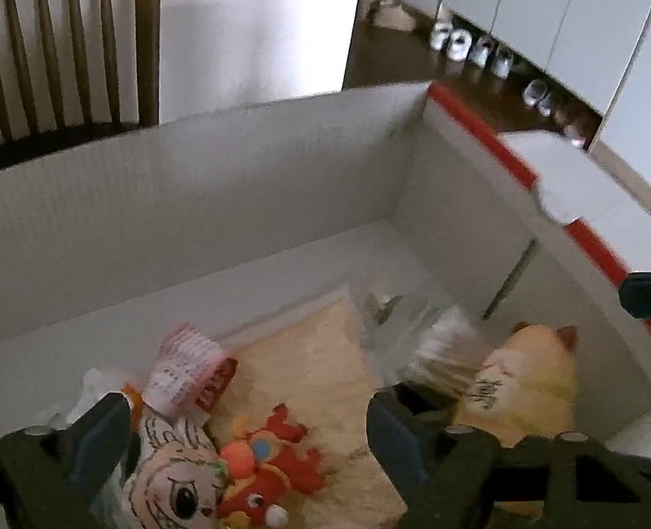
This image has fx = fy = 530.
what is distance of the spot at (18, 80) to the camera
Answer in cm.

78.2

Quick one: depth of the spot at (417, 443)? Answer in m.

0.107

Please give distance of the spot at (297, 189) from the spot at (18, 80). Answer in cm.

77.4

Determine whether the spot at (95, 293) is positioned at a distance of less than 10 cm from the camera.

Nope

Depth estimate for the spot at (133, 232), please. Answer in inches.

9.6

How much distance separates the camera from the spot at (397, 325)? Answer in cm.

29.0

